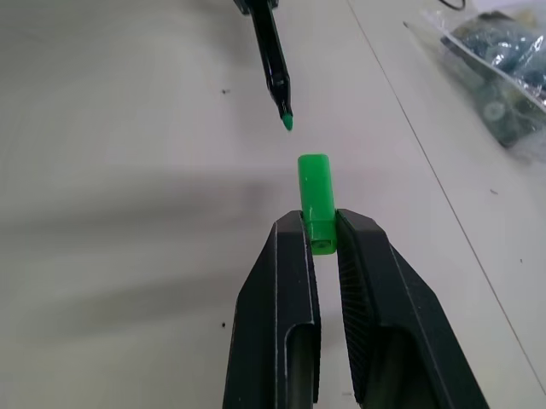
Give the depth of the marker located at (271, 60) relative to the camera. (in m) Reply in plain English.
Approximately 0.18 meters.
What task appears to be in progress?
Capping or uncapping a marker
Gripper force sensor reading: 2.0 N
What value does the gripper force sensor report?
The gripper force sensor reports 2.0 N.
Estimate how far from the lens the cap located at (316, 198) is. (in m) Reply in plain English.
It's roughly 0.10 meters from the lens.
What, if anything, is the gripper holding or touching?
A green cylindrical cap
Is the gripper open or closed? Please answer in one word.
Closed
